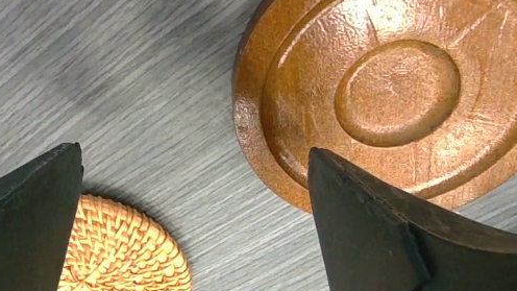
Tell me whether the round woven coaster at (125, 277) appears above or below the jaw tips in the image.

Below

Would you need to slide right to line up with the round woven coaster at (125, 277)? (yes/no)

No

